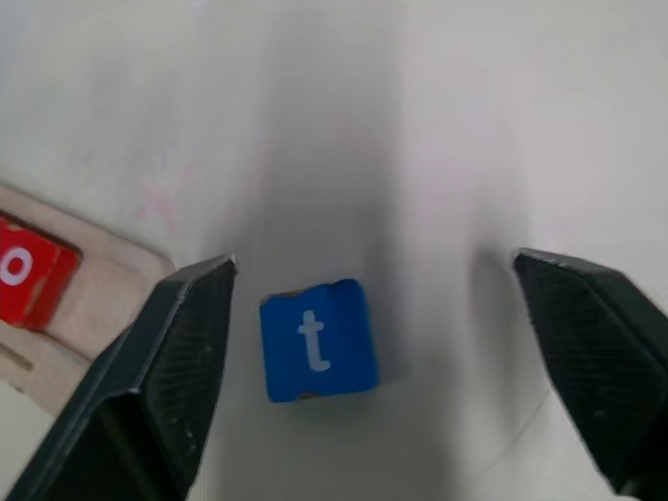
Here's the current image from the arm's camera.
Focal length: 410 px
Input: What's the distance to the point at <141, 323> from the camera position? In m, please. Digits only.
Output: 0.07
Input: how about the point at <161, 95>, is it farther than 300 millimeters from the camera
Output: no
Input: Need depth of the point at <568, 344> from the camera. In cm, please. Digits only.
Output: 8
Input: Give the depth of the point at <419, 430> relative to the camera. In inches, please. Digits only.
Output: 4
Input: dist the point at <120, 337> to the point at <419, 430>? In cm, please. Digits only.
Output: 8
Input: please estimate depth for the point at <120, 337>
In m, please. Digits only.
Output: 0.07
